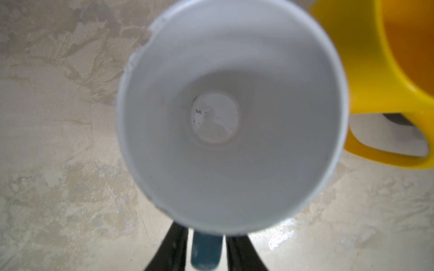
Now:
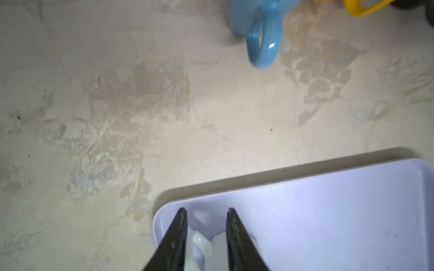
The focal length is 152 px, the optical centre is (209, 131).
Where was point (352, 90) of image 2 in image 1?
[336, 212]
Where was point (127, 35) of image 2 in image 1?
[58, 129]
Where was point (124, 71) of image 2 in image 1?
[53, 173]
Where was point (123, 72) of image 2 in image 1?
[52, 173]
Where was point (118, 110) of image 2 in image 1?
[44, 219]
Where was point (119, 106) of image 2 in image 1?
[45, 214]
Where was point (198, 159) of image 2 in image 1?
out of view
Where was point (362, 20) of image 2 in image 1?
[353, 133]
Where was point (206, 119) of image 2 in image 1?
[157, 236]
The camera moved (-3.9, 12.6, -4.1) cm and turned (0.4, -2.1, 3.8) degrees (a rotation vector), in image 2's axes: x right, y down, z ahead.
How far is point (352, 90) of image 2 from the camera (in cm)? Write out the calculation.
In image 1: (336, 212)
Lens distortion: small, but non-square pixels can throw off triangulation
Estimated depth ≈ 20.1 cm
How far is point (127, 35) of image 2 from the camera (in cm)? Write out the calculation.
In image 1: (58, 129)
Lens distortion: small, but non-square pixels can throw off triangulation
Estimated depth ≈ 19.9 cm
